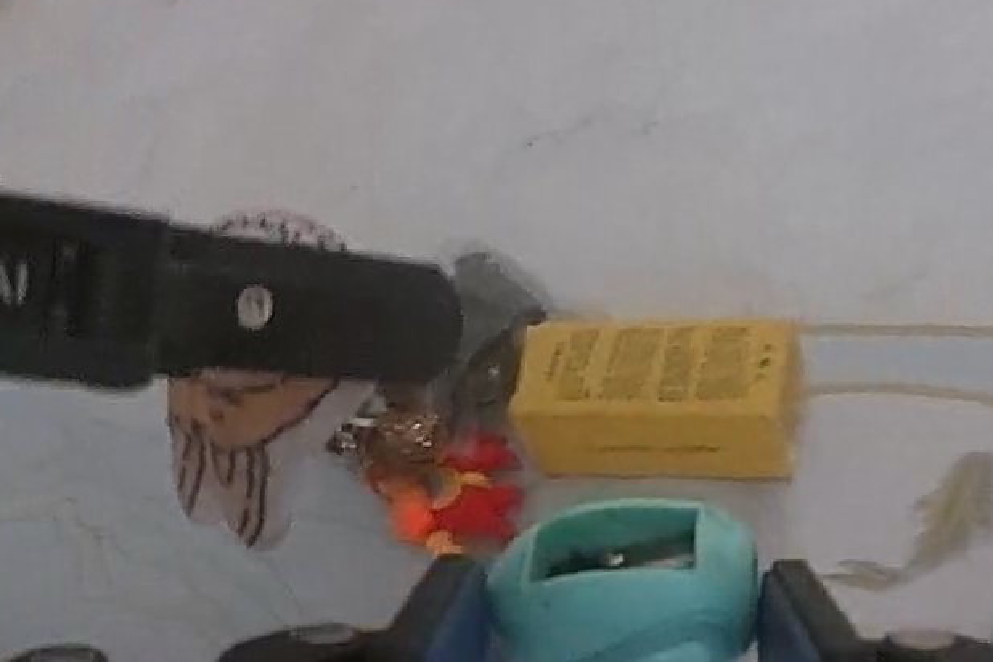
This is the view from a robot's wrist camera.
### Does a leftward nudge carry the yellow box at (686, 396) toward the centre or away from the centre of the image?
toward the centre

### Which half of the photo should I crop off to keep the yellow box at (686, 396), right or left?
left

